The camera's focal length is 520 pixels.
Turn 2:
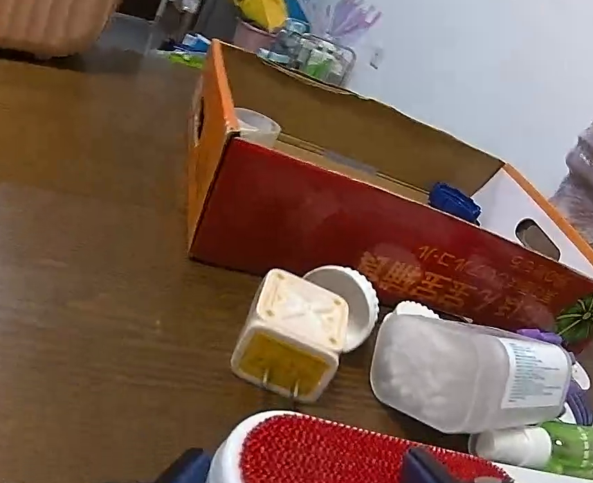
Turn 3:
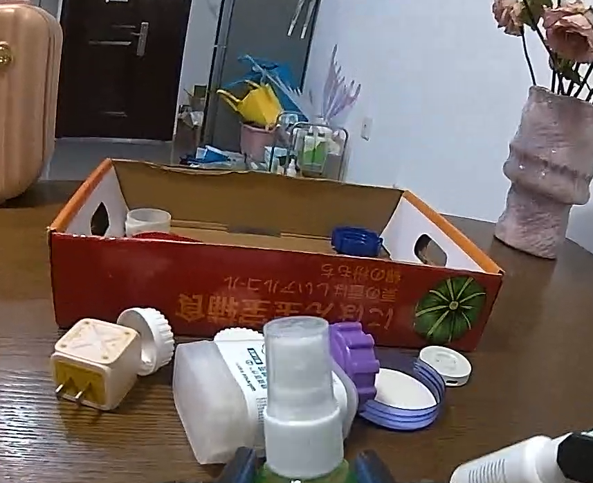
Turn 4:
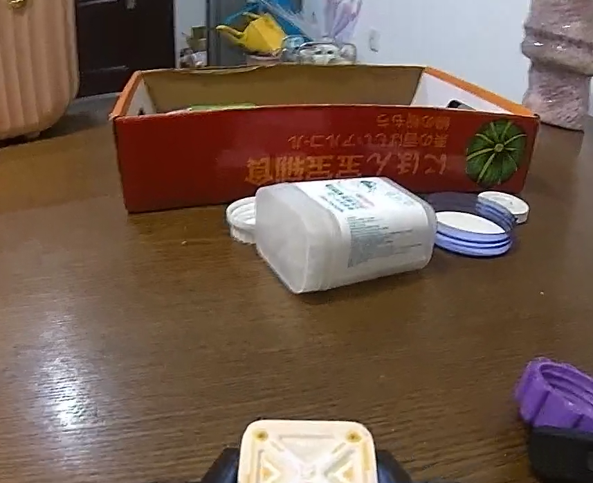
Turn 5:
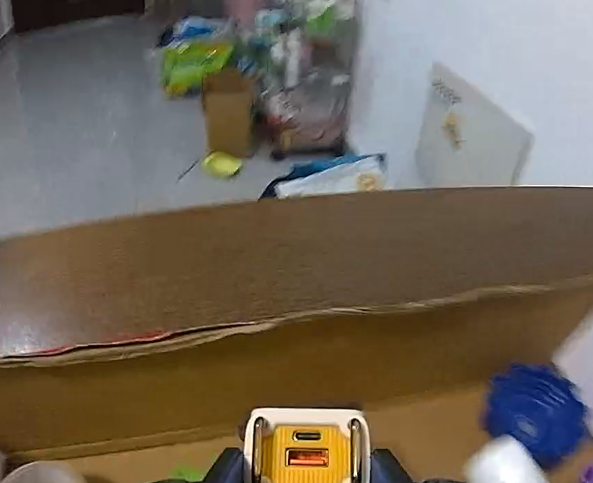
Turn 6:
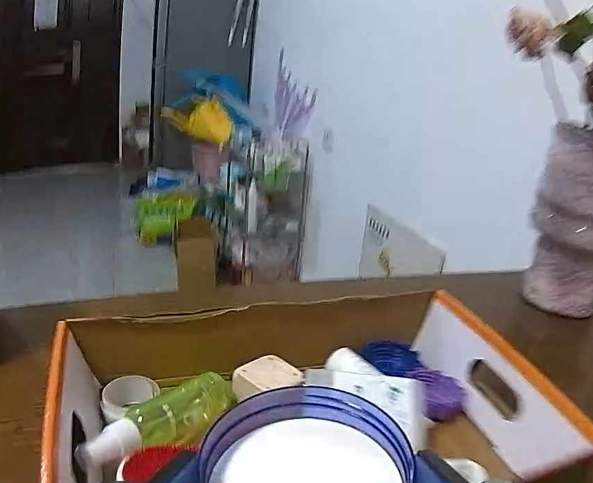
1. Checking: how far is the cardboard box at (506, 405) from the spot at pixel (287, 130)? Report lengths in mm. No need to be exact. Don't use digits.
two thousand two millimetres
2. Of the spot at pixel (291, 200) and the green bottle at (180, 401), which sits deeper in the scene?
the spot at pixel (291, 200)
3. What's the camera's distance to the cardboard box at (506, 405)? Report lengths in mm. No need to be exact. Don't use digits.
three hundred forty-seven millimetres
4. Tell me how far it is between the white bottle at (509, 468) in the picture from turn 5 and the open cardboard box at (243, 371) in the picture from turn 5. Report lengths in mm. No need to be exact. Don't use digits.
one hundred ten millimetres
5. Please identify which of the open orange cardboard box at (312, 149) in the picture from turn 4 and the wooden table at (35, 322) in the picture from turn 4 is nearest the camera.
the wooden table
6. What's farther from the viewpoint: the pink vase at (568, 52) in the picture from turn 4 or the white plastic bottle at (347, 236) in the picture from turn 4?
the pink vase
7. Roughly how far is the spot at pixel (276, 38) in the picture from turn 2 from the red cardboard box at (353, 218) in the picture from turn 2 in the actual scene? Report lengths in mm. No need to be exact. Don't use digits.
two thousand one hundred sixty-eight millimetres
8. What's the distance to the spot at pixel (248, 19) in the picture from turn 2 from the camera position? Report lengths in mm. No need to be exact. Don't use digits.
two thousand four hundred eighty-nine millimetres
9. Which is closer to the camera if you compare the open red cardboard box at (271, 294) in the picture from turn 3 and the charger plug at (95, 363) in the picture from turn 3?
the charger plug
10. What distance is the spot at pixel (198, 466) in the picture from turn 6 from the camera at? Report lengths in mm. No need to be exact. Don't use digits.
one hundred thirty millimetres
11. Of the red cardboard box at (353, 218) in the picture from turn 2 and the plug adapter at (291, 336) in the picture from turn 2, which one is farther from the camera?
the red cardboard box
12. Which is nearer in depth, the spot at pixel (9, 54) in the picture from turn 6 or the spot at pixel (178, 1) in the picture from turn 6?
the spot at pixel (178, 1) in the picture from turn 6
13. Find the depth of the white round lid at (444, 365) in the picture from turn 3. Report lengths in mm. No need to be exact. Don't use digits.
three hundred forty-two millimetres
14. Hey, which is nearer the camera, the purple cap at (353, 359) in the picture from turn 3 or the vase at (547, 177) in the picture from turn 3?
the purple cap
